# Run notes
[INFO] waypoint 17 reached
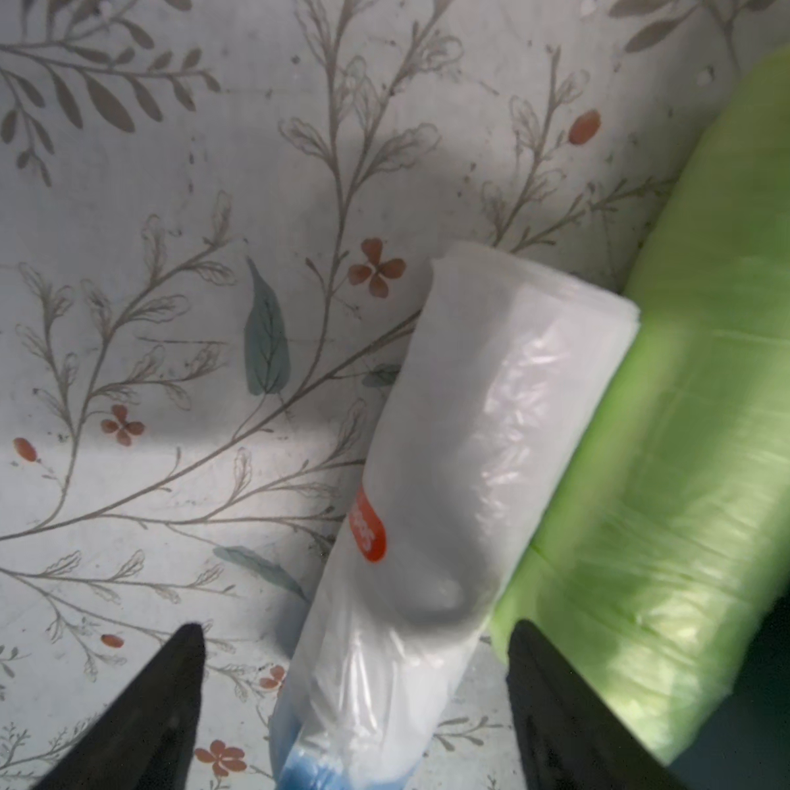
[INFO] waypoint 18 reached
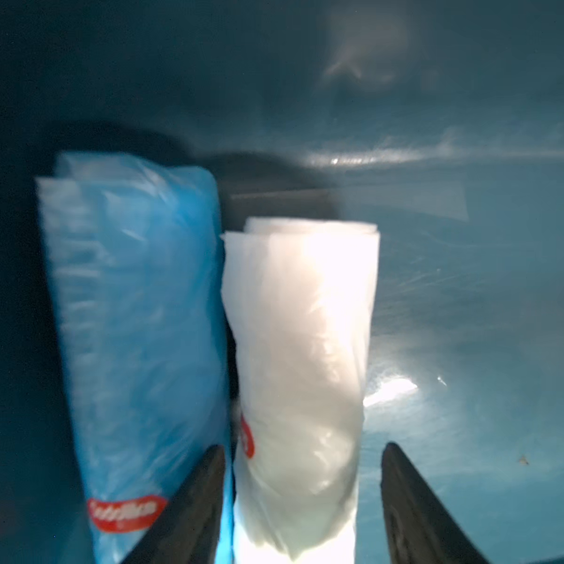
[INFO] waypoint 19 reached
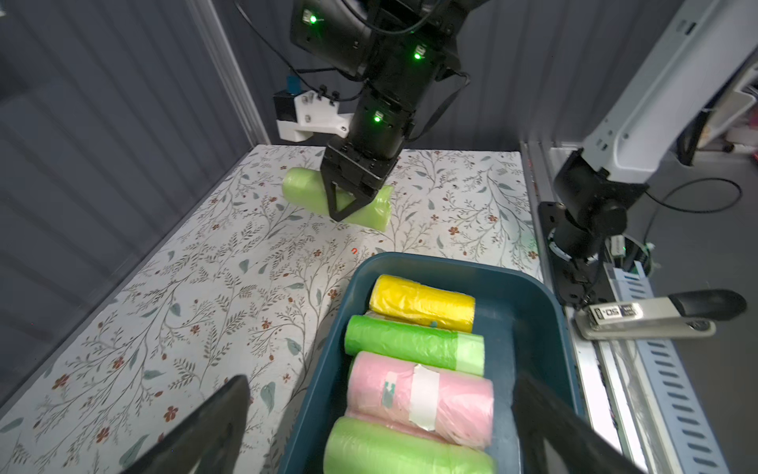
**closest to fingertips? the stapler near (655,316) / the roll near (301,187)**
the roll

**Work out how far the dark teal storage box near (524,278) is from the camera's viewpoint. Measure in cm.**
around 32.4 cm

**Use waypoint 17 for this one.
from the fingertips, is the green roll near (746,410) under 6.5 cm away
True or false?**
false

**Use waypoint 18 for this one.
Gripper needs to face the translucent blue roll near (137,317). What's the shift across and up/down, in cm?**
3.6 cm left / 5.0 cm up

